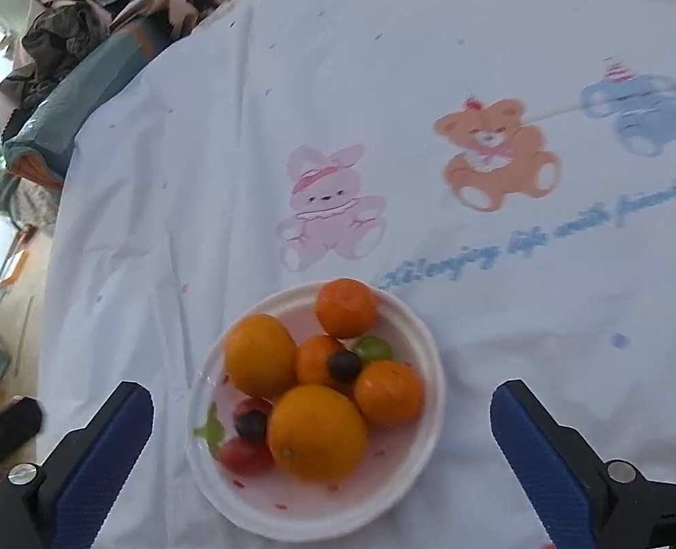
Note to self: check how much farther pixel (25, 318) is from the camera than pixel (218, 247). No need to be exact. Around 117 cm.
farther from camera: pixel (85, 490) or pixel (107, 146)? Pixel (107, 146).
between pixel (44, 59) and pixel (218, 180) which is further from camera Pixel (44, 59).
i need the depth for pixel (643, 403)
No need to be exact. Around 19 cm.
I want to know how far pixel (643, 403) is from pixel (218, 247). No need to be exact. Around 40 cm.
